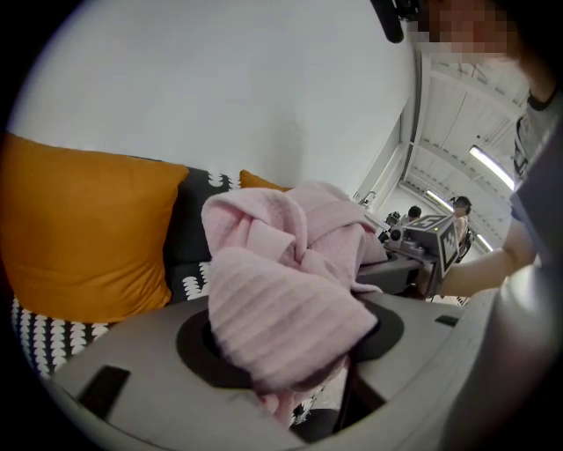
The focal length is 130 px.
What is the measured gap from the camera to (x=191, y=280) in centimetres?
35.2
